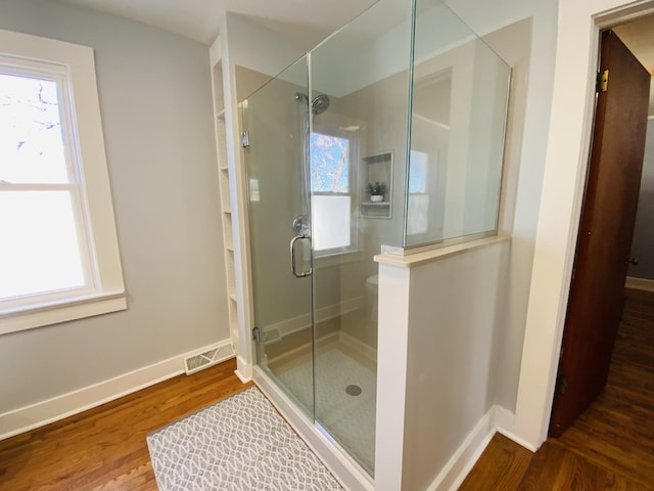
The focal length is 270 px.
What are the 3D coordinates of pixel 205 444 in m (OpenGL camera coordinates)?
(-0.68, -1.11, -1.48)

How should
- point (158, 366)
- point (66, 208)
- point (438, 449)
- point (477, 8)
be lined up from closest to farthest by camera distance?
1. point (438, 449)
2. point (477, 8)
3. point (66, 208)
4. point (158, 366)

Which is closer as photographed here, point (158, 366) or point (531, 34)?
point (531, 34)

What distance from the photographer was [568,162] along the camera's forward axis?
117 cm

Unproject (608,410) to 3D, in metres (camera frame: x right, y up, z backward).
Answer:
(1.74, -1.02, -1.64)

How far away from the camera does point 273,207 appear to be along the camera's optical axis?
200 centimetres

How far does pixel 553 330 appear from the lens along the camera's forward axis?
4.26 feet

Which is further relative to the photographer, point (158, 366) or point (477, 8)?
point (158, 366)

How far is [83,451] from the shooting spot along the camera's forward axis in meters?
1.46

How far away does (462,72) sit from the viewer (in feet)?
4.73

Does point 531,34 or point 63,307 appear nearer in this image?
point 531,34

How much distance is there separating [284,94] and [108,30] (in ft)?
3.64

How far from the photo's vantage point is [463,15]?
1462 millimetres

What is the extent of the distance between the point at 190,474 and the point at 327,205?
176cm

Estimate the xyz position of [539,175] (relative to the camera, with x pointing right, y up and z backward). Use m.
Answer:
(1.04, 0.34, -1.30)

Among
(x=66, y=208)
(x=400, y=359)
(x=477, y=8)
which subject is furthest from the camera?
(x=66, y=208)

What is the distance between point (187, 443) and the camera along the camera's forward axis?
149 cm

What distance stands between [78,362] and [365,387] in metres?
1.88

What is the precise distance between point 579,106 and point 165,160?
2365 mm

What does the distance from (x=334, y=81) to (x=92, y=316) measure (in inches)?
90.6

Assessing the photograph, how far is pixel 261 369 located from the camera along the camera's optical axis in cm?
199

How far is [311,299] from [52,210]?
1.76 metres

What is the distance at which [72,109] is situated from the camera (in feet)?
5.23
